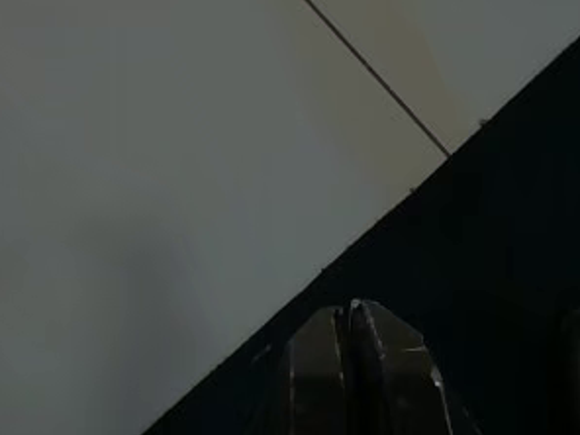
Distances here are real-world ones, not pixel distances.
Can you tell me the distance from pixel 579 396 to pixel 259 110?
0.348 metres

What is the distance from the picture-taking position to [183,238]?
2.297ft

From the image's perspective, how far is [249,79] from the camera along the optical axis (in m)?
0.677

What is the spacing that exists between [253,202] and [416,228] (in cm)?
14.0

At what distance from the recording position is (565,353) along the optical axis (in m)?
0.634

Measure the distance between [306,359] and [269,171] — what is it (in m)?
0.596

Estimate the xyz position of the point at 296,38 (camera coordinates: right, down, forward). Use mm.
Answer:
(5, -148, 667)

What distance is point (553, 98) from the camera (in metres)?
0.636

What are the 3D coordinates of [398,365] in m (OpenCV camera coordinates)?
(0.012, 0.016, 0.084)

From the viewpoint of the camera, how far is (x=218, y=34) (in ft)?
2.228

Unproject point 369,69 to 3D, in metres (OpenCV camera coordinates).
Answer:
(0.065, -0.121, 0.658)

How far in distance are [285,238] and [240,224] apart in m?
0.041

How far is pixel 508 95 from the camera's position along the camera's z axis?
25.18 inches

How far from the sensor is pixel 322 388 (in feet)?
0.268

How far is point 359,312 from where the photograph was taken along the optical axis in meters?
0.100

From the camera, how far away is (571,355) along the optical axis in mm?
628

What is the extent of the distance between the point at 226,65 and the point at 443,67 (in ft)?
0.597
